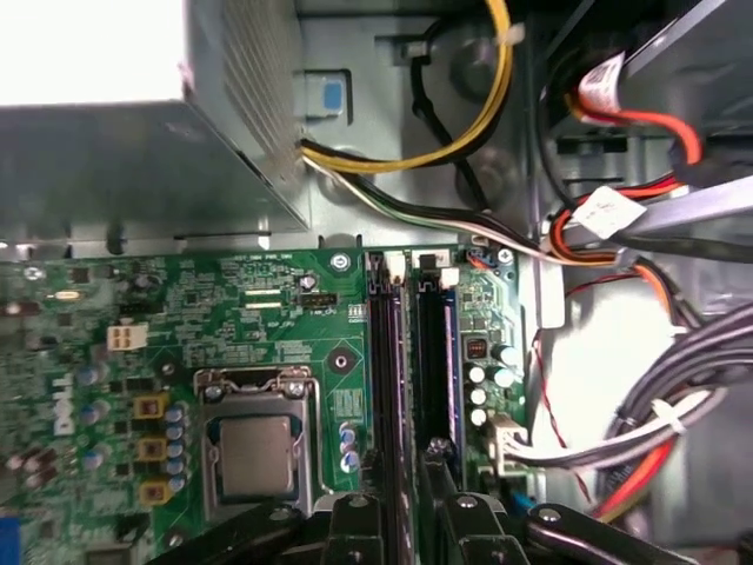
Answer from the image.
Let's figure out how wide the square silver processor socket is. From the image, the width of the square silver processor socket is estimated at 3.1 centimetres.
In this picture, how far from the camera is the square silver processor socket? From the lens, the square silver processor socket is about 19.7 centimetres away.
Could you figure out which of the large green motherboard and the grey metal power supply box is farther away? Checking the large green motherboard against the grey metal power supply box, the farther from the camera turns out to be the large green motherboard.
